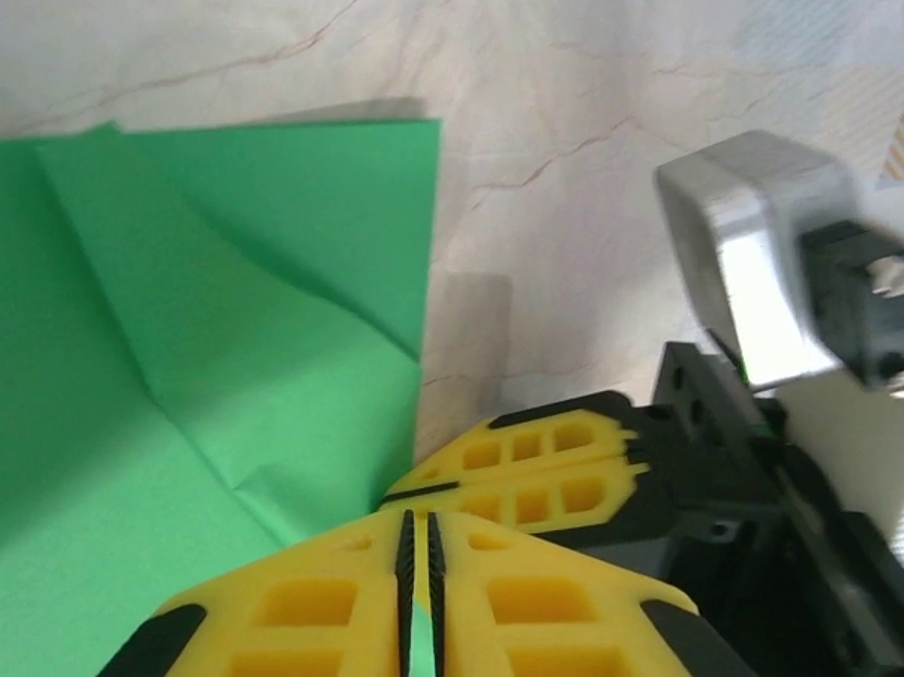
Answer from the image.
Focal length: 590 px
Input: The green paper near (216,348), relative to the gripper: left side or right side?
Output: Left
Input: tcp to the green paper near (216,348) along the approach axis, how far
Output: 1.0 inches
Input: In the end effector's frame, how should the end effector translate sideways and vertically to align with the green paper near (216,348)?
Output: Left by 1.4 inches, up by 0.8 inches
